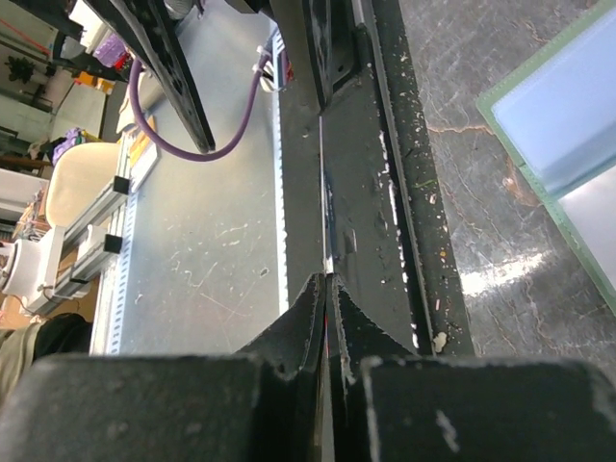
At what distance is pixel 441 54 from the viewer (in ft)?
0.979

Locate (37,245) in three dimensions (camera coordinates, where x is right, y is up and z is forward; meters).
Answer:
(-0.541, -0.030, 0.855)

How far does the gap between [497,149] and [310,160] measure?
16.9 cm

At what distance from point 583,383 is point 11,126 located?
571.0cm

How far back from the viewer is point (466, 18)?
0.289 m

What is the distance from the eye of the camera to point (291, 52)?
0.424 feet

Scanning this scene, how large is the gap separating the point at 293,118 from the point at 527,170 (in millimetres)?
240

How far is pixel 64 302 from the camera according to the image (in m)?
0.858

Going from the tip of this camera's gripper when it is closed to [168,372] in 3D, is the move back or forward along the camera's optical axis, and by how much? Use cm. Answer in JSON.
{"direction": "back", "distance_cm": 11.6}

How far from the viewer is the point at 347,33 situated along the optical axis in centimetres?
37.3

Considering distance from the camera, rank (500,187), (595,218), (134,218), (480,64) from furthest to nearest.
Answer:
1. (134,218)
2. (480,64)
3. (500,187)
4. (595,218)

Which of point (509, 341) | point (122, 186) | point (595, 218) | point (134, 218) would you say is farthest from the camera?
point (122, 186)

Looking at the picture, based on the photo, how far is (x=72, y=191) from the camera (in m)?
1.292

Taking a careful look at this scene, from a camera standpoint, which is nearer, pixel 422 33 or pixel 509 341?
pixel 509 341

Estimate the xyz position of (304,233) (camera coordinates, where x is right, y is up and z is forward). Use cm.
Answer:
(-0.2, -0.2, 35.5)

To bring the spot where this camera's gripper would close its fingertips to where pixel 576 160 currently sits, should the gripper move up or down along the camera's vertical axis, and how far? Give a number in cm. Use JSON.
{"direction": "up", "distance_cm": 5.4}

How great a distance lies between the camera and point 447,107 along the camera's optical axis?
0.928 ft

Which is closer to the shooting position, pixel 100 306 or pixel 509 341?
pixel 509 341

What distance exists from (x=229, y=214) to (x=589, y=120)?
0.342m

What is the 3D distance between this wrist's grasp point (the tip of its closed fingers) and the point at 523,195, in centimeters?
14.4

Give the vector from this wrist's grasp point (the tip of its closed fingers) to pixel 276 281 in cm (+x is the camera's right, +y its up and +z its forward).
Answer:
(-3.4, -2.7, 21.7)

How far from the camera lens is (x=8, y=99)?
464.4cm

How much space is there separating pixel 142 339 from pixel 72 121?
4970 millimetres

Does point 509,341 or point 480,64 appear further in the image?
point 480,64

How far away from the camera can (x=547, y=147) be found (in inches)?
8.47

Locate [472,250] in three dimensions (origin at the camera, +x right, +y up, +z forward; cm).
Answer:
(9.8, -1.2, 24.3)

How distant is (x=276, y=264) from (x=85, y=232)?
597mm
